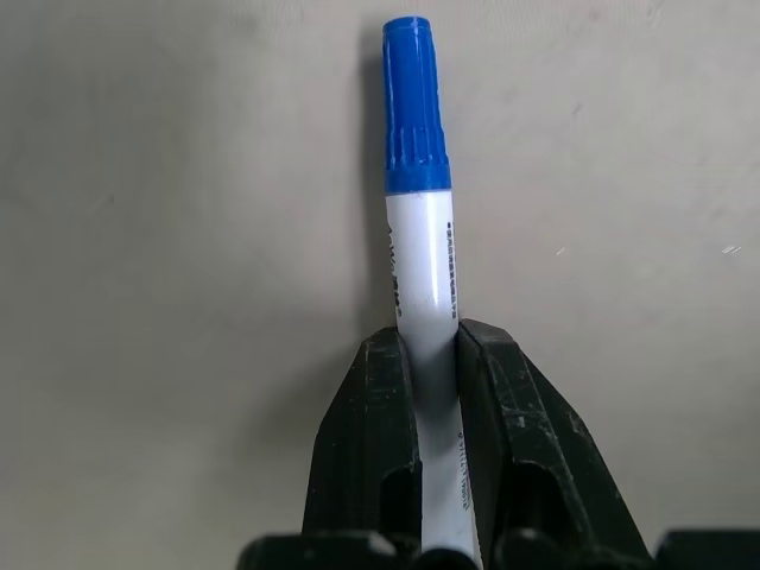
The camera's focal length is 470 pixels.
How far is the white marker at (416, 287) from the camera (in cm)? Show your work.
Real size ≈ 1.2 cm
Edges: (394, 289), (454, 285)
Size in pixels = √((454 − 394)² + (289 − 285)²) = 60 px
Depth = focal length × real size / size in pixels = 470 × 1.2 / 60 = 9.4 cm
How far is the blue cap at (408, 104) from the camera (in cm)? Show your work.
Real size ≈ 1.1 cm
Edges: (385, 106), (439, 103)
Size in pixels = √((439 − 385)² + (106 − 103)²) = 54 px
Depth = focal length × real size / size in pixels = 470 × 1.1 / 54 = 9.6 cm
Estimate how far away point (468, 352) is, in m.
0.09
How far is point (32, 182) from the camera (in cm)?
10.7
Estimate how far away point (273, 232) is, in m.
0.11
